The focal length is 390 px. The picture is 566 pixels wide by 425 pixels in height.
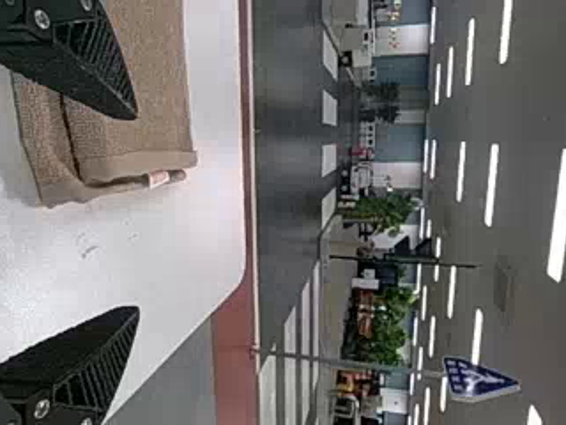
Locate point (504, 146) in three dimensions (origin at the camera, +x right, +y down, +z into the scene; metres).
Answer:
(3.175, -0.949, 5.406)

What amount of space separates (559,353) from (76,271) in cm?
446.0

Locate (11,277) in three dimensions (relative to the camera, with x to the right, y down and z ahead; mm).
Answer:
(-163, 39, 231)

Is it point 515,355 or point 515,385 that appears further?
point 515,355

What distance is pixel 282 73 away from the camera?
13.023ft

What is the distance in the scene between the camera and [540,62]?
4247 millimetres

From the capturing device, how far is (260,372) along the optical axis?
11.735ft

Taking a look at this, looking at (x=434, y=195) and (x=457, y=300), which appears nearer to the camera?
(x=457, y=300)

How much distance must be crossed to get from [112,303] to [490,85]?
7248 mm

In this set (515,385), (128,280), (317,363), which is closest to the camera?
(128,280)

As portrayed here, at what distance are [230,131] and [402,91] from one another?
48.332 ft

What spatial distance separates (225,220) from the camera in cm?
51.9

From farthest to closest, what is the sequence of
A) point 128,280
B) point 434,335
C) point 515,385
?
point 434,335
point 515,385
point 128,280

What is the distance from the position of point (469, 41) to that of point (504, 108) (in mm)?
3311

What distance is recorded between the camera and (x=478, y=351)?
6249 millimetres

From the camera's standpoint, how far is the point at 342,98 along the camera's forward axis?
9191mm

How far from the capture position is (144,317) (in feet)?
1.173

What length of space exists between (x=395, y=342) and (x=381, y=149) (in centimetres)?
732.4

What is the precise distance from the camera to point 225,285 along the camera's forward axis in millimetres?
528

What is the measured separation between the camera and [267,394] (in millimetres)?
3809

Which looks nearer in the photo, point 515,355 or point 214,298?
point 214,298

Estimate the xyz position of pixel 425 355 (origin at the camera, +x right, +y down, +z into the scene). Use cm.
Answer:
(443.4, 443.6, 1185.1)

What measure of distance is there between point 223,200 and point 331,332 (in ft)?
26.886
